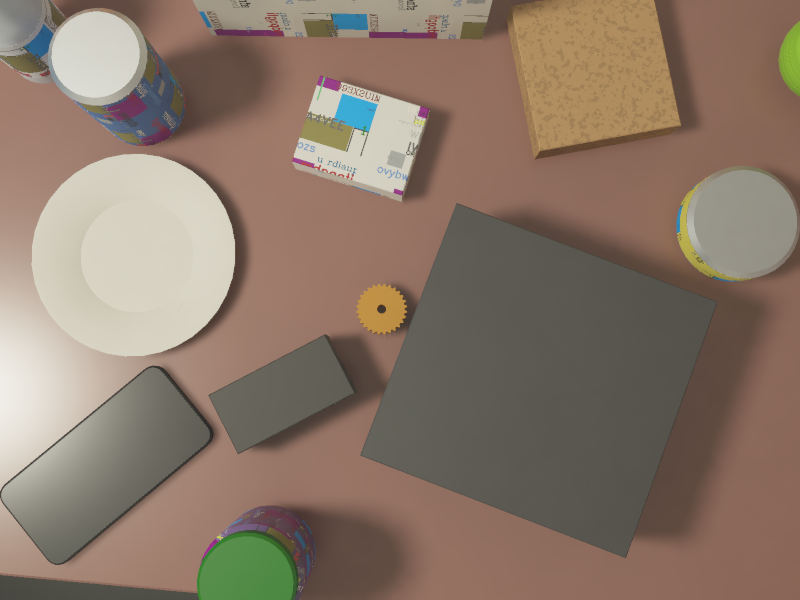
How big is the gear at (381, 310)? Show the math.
True size ≈ 3.5 cm
Edges: (381, 286), (381, 332)
Size in pixels = 332 - 286 = 46 px
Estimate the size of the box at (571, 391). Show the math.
True size ≈ 19.1 cm
Edges: (408, 329), (671, 429)
Size in pixels = sqrt((671 - 408)^2 + (429 - 329)^2) = 281 px
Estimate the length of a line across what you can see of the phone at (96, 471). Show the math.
True size ≈ 15.6 cm
Edges: (25, 531), (187, 398)
Size in pixels = sqrt((187 - 25)^2 + (531 - 398)^2) = 210 px
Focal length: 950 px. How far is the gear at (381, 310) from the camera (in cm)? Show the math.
Depth = focal length * true size / size in pixels = 950 * 3.5 / 46 = 72.3 cm
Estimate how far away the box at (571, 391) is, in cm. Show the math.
Depth = focal length * true size / size in pixels = 950 * 19.1 / 281 = 64.6 cm
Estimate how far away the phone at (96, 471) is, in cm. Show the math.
Depth = focal length * true size / size in pixels = 950 * 15.6 / 210 = 70.6 cm
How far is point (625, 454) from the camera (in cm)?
64.3
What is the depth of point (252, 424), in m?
0.69
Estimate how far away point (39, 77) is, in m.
0.73
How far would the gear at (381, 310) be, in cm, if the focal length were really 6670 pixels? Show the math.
Depth = focal length * true size / size in pixels = 6670 * 3.5 / 46 = 507.5 cm
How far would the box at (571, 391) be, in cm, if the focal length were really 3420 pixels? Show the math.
Depth = focal length * true size / size in pixels = 3420 * 19.1 / 281 = 232.5 cm
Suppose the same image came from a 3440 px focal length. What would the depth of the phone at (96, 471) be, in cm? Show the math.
Depth = focal length * true size / size in pixels = 3440 * 15.6 / 210 = 255.5 cm
